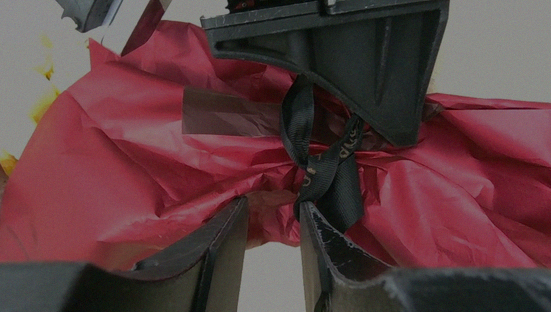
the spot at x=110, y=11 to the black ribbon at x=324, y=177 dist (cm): 12
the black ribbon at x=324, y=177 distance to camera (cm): 14
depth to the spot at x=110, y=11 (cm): 13
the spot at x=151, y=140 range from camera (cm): 16
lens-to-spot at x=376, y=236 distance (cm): 14
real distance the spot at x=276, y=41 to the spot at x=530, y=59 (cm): 16
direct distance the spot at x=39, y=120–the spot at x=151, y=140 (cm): 9
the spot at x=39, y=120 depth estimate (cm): 19
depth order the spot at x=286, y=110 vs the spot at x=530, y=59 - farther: spot at x=530, y=59
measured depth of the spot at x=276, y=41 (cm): 13
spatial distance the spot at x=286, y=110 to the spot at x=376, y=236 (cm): 7
